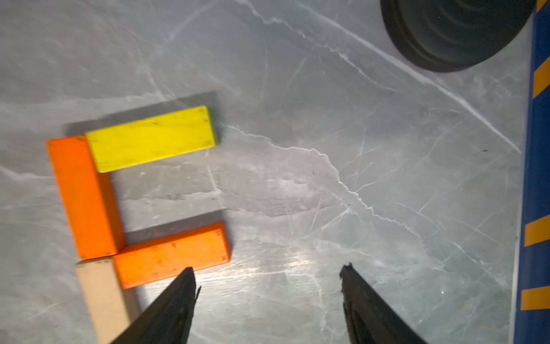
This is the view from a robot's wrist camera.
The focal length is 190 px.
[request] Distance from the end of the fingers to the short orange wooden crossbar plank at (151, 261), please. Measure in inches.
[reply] ~4.6 inches
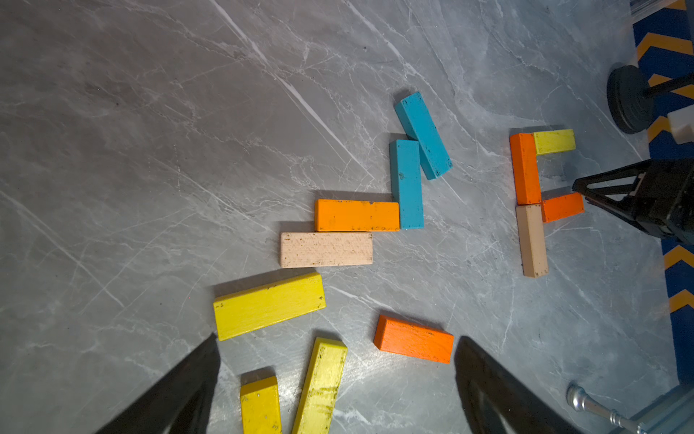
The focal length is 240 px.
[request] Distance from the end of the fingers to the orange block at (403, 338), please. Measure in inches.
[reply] ~6.8 inches
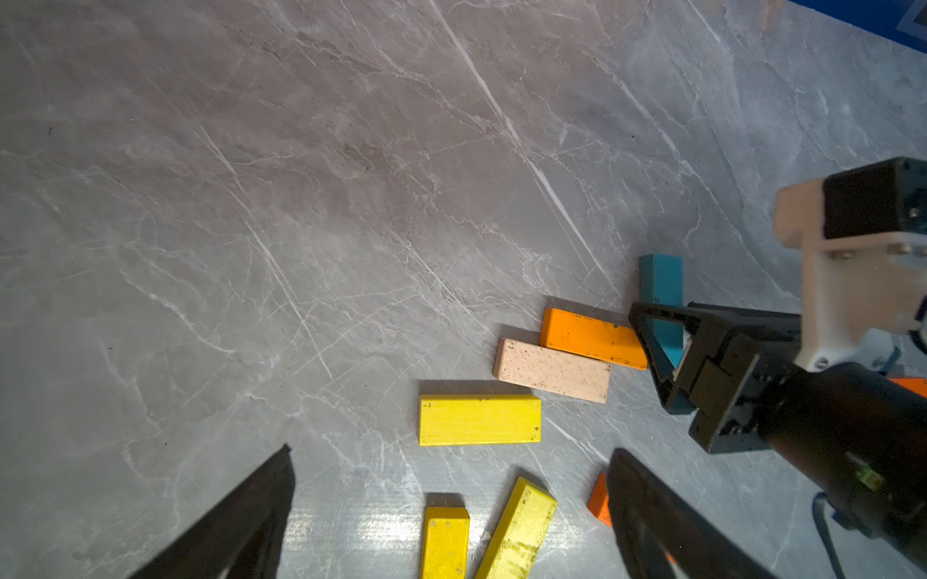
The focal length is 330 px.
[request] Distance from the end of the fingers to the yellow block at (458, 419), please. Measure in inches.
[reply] ~5.3 inches
